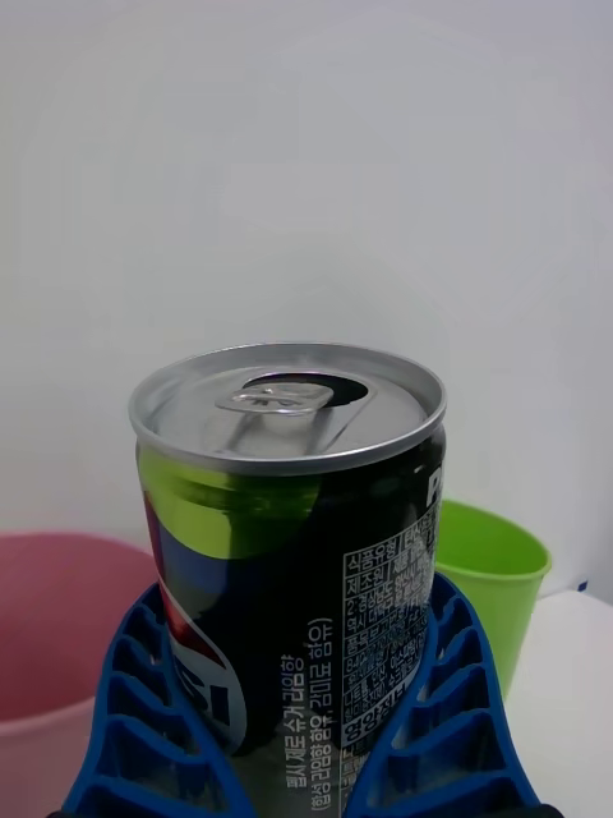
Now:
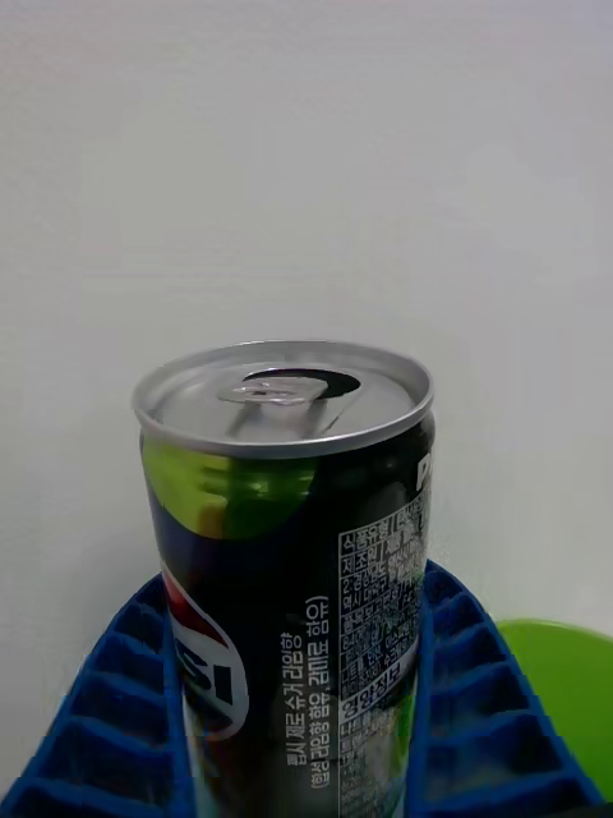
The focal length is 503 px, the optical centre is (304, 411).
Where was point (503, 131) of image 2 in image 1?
[431, 193]
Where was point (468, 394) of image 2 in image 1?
[402, 338]
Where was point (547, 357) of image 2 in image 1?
[452, 325]
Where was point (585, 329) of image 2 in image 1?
[478, 313]
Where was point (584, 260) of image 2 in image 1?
[477, 271]
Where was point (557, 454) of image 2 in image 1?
[459, 391]
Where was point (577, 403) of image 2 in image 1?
[472, 359]
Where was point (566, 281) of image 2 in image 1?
[465, 282]
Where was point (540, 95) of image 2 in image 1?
[453, 177]
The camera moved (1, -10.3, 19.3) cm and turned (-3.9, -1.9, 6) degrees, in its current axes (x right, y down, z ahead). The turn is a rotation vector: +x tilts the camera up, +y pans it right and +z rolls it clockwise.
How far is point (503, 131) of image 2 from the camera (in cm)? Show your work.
Same point in image 1: (431, 193)
Lens distortion: small
With the camera's turn undone = (431, 193) rotated by (3.9, 1.9, -6) degrees = (427, 135)
Disparity in x = 427 - 503 = -76 px
Pixels from centre = 427 - 304 = 123 px
Depth = (focal length × move right - pixels from centre × move ahead) / disparity = (503 × 1 - 123 × 19.3) / (-76) = (503 - 2373.9) / (-76) = -1870.9 / (-76) = 24.6 cm
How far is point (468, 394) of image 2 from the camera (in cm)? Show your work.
Same point in image 1: (402, 338)
Lens distortion: small
With the camera's turn undone = (402, 338) rotated by (3.9, 1.9, -6) degrees = (411, 291)
Disparity in y = 291 - 394 = -103 px
Pixels from centre = 291 - 411 = -120 px
Depth = (focal length × move down - pixels from centre × move ahead) / disparity = (503 × (-10.3) - (-120) × 19.3) / (-103) = (-5180.9 - (-2316)) / (-103) = -2864.9 / (-103) = 27.8 cm
